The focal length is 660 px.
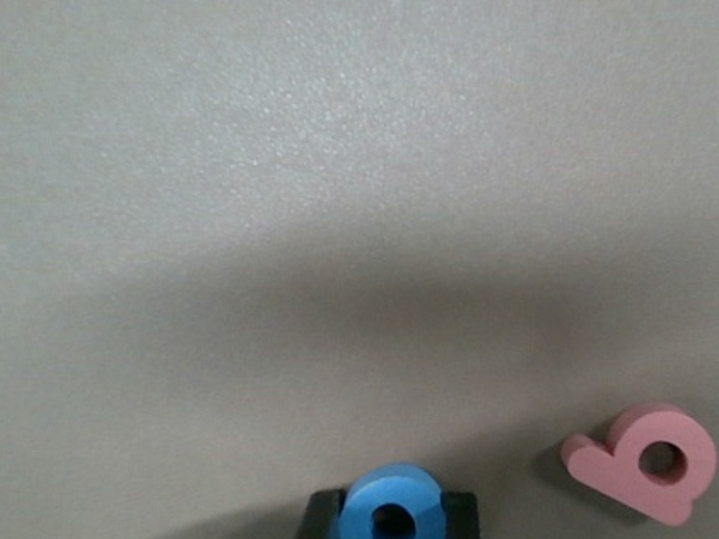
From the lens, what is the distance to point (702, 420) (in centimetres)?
15.0

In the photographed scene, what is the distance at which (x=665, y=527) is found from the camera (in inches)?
6.02

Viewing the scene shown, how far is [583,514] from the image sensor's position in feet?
0.50

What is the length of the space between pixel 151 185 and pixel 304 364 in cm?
5.2

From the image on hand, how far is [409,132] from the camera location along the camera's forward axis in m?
0.15

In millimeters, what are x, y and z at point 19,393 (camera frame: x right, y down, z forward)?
(-77, 28, 158)

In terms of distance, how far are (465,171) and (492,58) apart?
0.084 feet

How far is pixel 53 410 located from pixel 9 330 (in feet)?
0.07

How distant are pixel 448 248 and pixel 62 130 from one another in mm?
88

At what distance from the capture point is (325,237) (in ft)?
0.49

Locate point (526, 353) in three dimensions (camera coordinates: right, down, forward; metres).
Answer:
(0.039, 0.020, 0.151)

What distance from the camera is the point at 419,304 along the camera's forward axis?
0.15 metres

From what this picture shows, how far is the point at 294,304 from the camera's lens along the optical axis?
15.2cm

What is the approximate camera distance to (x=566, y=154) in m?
0.15
